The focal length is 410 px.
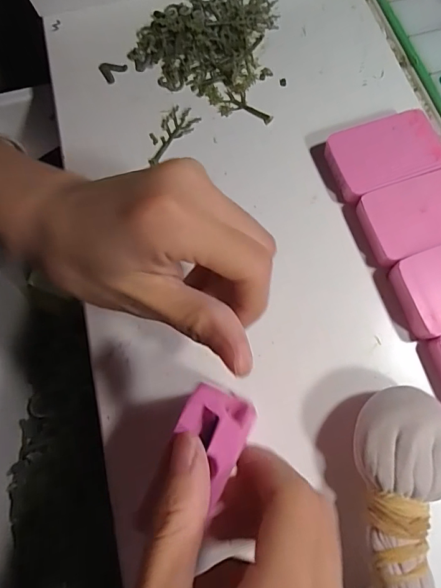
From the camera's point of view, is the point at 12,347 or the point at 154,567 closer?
the point at 154,567

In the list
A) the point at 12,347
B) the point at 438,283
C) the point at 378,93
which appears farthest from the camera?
the point at 12,347

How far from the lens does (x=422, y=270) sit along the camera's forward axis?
22.0 cm

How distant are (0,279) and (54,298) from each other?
1.92 inches

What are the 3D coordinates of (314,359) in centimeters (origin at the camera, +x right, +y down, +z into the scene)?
(5.5, 3.4, 23.8)

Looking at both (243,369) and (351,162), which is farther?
(351,162)

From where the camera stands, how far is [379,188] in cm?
23.4

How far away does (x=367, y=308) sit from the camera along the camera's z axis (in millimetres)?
240

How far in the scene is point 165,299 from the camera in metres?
0.16

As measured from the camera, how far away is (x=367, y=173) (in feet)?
0.77

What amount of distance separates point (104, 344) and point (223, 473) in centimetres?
11.2

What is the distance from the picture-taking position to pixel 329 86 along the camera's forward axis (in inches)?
10.74

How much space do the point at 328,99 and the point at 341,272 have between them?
0.13 m

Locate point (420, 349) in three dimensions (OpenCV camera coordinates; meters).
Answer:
(0.116, 0.030, 0.231)

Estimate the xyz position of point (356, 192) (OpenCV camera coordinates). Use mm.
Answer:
(85, -64, 236)

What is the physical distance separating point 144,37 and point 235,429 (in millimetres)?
283

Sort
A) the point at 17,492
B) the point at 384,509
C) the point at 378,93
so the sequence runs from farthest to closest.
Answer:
1. the point at 17,492
2. the point at 378,93
3. the point at 384,509

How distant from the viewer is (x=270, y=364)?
23.9 cm

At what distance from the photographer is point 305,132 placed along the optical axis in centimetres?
26.5

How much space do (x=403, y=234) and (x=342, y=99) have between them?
0.376ft

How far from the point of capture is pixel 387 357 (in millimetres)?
233

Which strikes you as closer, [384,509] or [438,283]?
[384,509]

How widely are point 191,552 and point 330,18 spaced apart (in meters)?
0.34
